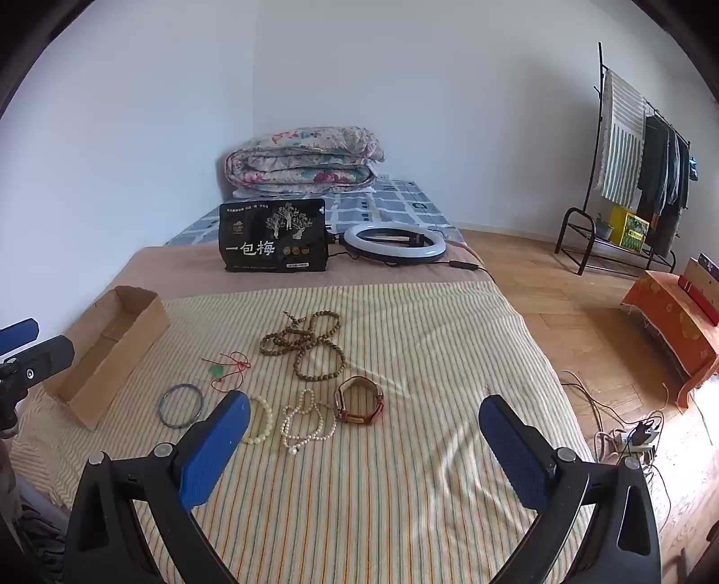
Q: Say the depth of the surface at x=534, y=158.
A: 142.1 cm
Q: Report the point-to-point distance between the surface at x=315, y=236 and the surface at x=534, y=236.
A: 193.1 cm
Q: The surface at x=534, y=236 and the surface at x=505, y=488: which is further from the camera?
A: the surface at x=534, y=236
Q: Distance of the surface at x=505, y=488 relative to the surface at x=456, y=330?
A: 25.4 cm
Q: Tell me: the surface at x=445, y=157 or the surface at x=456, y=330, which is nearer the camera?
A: the surface at x=456, y=330
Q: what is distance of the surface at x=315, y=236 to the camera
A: 53.1 cm
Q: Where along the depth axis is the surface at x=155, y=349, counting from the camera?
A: 35.9 cm
